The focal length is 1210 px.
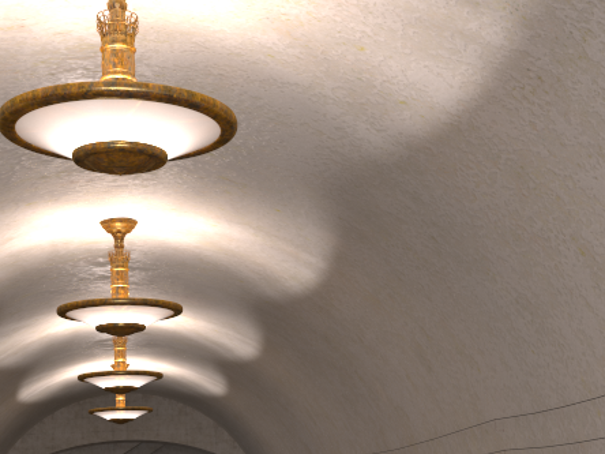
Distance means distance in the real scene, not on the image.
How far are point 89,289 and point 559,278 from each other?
728cm

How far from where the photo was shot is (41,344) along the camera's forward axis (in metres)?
15.5

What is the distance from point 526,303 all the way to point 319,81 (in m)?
1.90

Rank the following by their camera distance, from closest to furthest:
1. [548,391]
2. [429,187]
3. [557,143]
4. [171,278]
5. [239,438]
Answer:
[557,143], [429,187], [548,391], [171,278], [239,438]

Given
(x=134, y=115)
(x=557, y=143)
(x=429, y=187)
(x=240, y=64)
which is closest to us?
(x=134, y=115)

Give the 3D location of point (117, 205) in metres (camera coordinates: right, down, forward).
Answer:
(-1.43, -0.16, 9.61)

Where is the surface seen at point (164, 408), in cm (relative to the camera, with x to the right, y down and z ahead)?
(-274, 360, 2403)

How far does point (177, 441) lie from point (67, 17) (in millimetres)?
18690

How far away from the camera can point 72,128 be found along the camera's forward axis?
5.07 m

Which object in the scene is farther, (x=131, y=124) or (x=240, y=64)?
(x=240, y=64)

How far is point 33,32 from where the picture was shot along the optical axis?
6.13 m

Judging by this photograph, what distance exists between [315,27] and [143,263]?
20.5 ft

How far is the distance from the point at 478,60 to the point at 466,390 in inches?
164

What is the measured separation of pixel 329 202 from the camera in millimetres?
8363

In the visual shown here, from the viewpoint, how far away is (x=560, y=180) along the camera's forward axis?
589cm

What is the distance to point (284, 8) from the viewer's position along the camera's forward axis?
5.81 metres

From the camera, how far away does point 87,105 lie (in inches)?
195

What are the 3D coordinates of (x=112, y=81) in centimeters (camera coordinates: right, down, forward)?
(-74, -56, 485)

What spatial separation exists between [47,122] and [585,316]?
10.3 ft

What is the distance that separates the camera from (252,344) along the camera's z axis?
14591 millimetres

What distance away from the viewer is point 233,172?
849 cm

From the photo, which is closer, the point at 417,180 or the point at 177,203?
the point at 417,180

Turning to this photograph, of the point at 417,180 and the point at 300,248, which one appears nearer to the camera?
the point at 417,180
